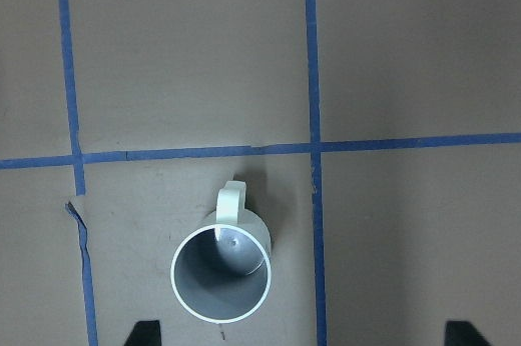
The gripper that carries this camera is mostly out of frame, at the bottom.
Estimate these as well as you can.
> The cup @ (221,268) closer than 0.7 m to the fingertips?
Yes
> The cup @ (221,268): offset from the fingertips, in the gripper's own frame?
Left by 0.057 m / down by 0.082 m / forward by 0.304 m
